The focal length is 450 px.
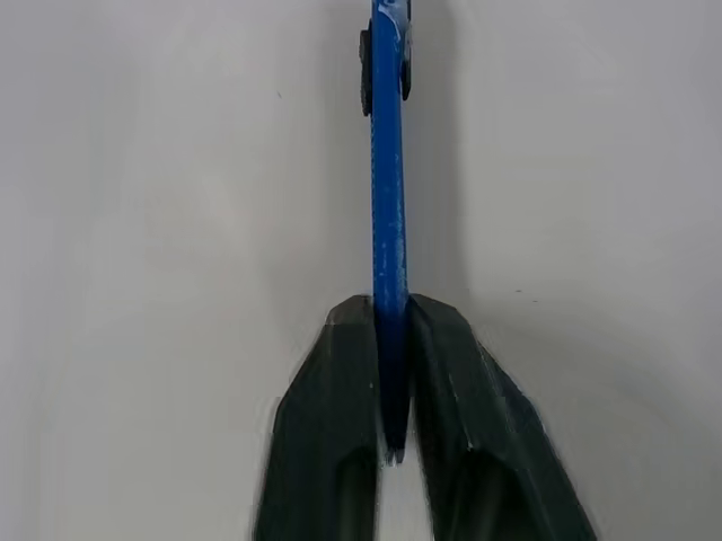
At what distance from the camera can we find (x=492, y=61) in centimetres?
12.1

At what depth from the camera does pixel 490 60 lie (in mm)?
121

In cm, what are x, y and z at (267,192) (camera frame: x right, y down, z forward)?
(-2.6, -2.2, 12.5)

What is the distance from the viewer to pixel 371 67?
0.341 ft

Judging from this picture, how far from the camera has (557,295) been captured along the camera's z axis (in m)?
0.10

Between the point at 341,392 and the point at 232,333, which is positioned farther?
the point at 232,333

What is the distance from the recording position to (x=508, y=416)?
0.06 m

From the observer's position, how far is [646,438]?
0.294 feet

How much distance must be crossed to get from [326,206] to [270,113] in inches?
1.44

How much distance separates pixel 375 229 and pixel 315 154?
42mm

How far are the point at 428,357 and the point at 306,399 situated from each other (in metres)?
0.02

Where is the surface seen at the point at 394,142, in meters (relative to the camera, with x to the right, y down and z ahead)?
(0.007, -0.028, 0.096)

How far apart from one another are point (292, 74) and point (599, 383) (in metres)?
0.12

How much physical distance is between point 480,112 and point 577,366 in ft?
0.23

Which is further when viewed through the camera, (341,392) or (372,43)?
(372,43)

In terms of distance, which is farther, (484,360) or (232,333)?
(232,333)

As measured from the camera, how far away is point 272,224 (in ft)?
0.40

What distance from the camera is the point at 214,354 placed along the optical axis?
11.7 centimetres

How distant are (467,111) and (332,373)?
0.08m

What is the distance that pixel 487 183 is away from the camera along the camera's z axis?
0.11 meters

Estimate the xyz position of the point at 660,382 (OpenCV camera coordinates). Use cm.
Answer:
(6.3, 2.3, 9.2)
